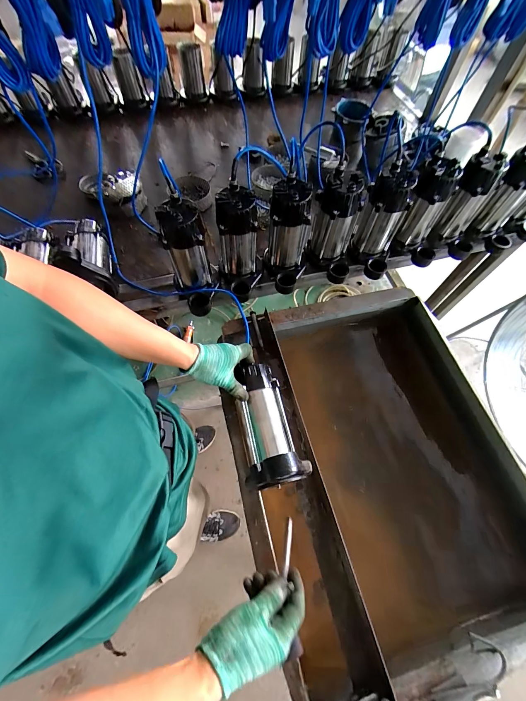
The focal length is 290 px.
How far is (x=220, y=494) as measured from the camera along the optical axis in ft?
4.076

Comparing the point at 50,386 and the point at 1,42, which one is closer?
the point at 50,386

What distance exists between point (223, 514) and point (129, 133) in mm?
1528

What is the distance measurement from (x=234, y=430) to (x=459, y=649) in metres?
0.545

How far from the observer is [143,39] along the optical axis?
0.588 meters

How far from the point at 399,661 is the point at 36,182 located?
5.149 ft

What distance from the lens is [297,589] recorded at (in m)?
0.406

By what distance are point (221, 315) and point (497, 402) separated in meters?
1.323

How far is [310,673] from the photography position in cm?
53.8

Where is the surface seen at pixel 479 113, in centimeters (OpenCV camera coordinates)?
(78.3, -85.9, 104.2)

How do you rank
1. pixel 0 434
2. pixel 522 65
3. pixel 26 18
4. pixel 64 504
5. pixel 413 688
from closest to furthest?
pixel 0 434
pixel 64 504
pixel 413 688
pixel 26 18
pixel 522 65

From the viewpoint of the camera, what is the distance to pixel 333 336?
2.869 ft

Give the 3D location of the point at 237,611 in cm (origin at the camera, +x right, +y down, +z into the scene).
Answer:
(-3.3, 33.6, 37.0)

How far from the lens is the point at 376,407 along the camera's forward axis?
80.6cm

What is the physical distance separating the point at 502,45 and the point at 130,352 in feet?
4.616

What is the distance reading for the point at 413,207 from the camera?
75.1cm

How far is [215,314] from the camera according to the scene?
5.322 ft

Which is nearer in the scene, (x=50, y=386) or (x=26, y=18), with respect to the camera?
(x=50, y=386)

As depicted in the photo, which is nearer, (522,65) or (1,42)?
(1,42)

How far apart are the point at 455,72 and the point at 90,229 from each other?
146.4cm

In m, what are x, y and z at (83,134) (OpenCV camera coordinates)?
(-0.676, -0.817, 1.088)

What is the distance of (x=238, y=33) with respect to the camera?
62.6 cm

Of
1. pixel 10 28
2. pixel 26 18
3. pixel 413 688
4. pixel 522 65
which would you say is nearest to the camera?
pixel 413 688
